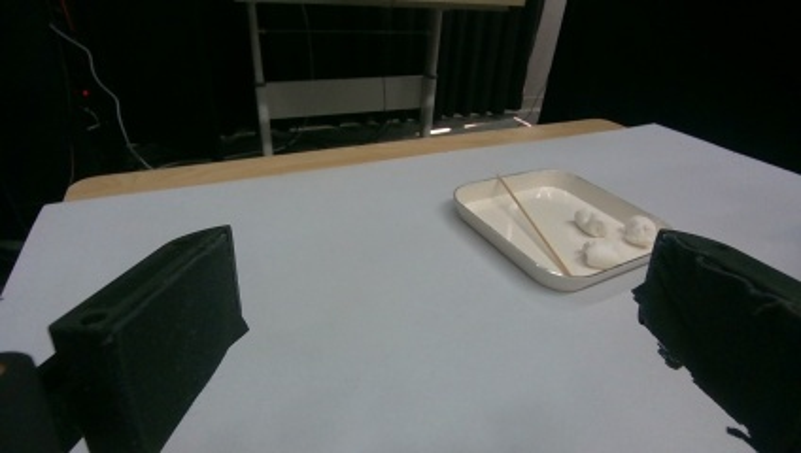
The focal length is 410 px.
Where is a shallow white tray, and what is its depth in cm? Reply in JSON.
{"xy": [552, 191], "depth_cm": 42.7}
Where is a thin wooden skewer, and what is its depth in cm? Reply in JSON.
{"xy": [531, 221], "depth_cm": 37.0}
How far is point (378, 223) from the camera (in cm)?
36.0
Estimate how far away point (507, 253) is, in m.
0.32
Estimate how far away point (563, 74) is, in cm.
136.4
